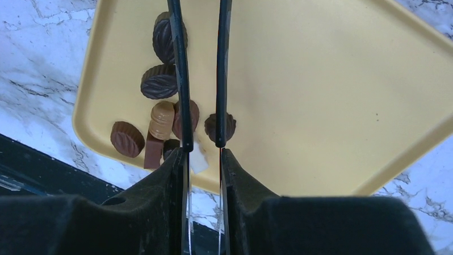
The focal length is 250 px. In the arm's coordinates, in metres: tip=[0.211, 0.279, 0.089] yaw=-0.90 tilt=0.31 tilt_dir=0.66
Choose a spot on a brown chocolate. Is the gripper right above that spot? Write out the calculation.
Brown chocolate: at (163, 112)
Going straight down, the gripper lands at: (207, 97)
Error right in the image ≈ -0.036 m
Error up in the image ≈ -0.006 m
Image right, in the arm's axes = (cos(yaw), sin(yaw)) = (cos(-0.90), sin(-0.90)) = (0.622, -0.783)
Image up, in the arm's axes = (-sin(yaw), cos(yaw)) = (0.783, 0.622)
Move = error right × image right + error up × image up = -0.036 × (0.622, -0.783) + (-0.006) × (0.783, 0.622) = (-0.027, 0.024) m
New position = tip + move = (0.211, 0.279) + (-0.027, 0.024) = (0.184, 0.303) m
Distance to move = √((-0.027)² + 0.024²) = 0.036 m
Lined up (within 0.02 m)? 0.036 ≥ 0.02, so no
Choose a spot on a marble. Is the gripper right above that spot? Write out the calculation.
Marble: at (36, 16)
Going straight down, the gripper lands at: (207, 97)
Error right in the image ≈ -0.123 m
Error up in the image ≈ 0.067 m
Image right, in the arm's axes = (cos(yaw), sin(yaw)) = (cos(-0.90), sin(-0.90)) = (0.622, -0.783)
Image up, in the arm's axes = (-sin(yaw), cos(yaw)) = (0.783, 0.622)
Move = error right × image right + error up × image up = -0.123 × (0.622, -0.783) + 0.067 × (0.783, 0.622) = (-0.024, 0.138) m
New position = tip + move = (0.211, 0.279) + (-0.024, 0.138) = (0.187, 0.417) m
Distance to move = √((-0.024)² + 0.138²) = 0.140 m
Lined up (within 0.02 m)? 0.140 ≥ 0.02, so no
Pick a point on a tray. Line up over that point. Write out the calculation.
Tray: at (340, 104)
Going straight down, the gripper lands at: (207, 97)
Error right in the image ≈ 0.116 m
Error up in the image ≈ -0.008 m
Image right, in the arm's axes = (cos(yaw), sin(yaw)) = (cos(-0.90), sin(-0.90)) = (0.622, -0.783)
Image up, in the arm's axes = (-sin(yaw), cos(yaw)) = (0.783, 0.622)
Move = error right × image right + error up × image up = 0.116 × (0.622, -0.783) + (-0.008) × (0.783, 0.622) = (0.066, -0.096) m
New position = tip + move = (0.211, 0.279) + (0.066, -0.096) = (0.277, 0.183) m
Distance to move = √(0.066² + (-0.096)²) = 0.116 m
Lined up to begin with (within 0.02 m)? 0.116 ≥ 0.02, so no
